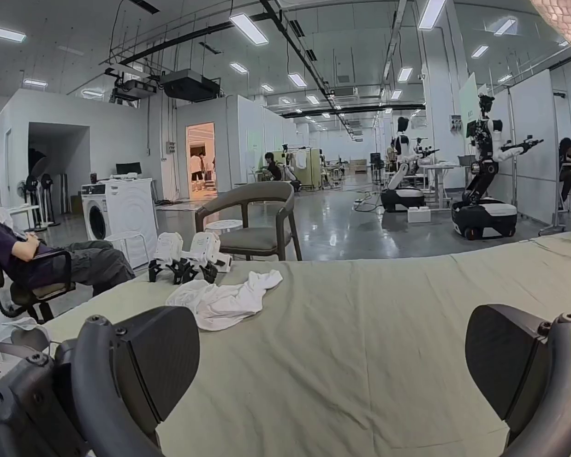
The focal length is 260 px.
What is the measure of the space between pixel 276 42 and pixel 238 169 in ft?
12.400

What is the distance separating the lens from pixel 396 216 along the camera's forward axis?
12.173 ft

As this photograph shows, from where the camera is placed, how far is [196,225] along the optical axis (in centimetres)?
163.3

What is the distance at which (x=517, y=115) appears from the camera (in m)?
2.147

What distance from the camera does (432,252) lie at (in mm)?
2168

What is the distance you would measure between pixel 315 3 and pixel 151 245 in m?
6.540

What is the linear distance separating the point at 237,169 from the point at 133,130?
3.491 m

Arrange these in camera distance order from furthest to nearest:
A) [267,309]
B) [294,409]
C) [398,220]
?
[398,220] → [267,309] → [294,409]

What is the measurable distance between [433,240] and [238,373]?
258.5cm

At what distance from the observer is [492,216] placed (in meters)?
2.017

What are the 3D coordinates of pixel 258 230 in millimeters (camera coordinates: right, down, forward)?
(-181, 15, 1785)

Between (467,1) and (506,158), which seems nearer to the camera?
(506,158)

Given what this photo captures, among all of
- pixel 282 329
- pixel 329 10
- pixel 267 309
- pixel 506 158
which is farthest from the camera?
pixel 329 10

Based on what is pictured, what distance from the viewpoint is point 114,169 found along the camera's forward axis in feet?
20.472

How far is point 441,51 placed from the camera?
4.359 m

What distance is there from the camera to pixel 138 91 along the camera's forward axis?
6146mm

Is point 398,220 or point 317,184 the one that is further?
point 317,184

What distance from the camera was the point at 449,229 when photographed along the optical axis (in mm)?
2699

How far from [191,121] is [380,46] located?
6.197 m

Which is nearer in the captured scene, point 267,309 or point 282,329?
point 282,329

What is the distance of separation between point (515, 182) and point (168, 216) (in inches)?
252.42

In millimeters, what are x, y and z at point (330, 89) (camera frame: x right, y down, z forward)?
(1306, -4362, 7320)

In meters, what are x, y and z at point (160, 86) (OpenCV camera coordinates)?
(-3.632, -3.674, 6.062)
